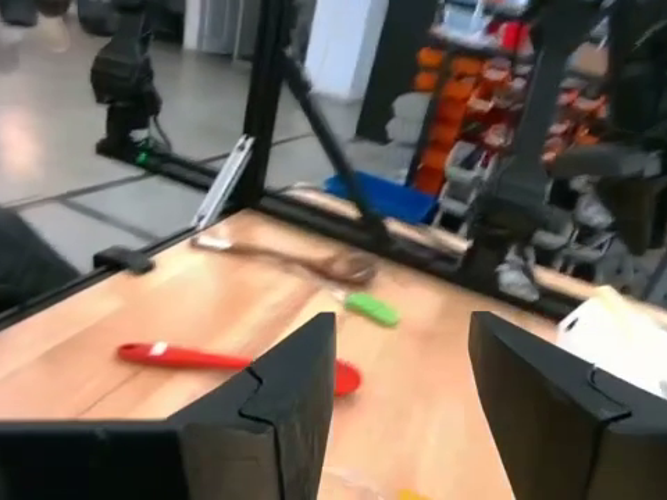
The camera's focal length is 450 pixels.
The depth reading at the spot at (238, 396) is 65 millimeters.
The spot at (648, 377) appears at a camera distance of 408 millimeters.
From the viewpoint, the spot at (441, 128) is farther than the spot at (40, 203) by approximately 367 millimeters.
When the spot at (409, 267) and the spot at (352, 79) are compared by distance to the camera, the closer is the spot at (409, 267).
